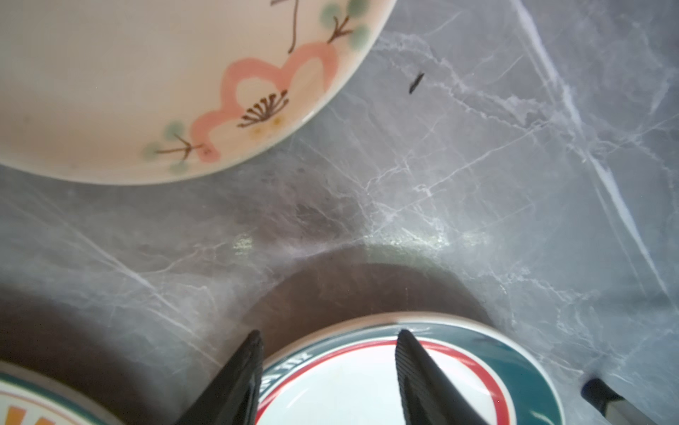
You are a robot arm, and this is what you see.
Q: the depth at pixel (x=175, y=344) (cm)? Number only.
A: 12.0
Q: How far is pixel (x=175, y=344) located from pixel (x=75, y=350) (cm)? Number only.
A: 4.7
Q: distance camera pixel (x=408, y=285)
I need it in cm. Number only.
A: 12.5
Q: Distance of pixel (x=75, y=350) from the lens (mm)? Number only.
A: 116
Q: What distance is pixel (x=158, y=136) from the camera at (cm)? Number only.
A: 8.5
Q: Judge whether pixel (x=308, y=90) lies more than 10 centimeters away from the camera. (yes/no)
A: no
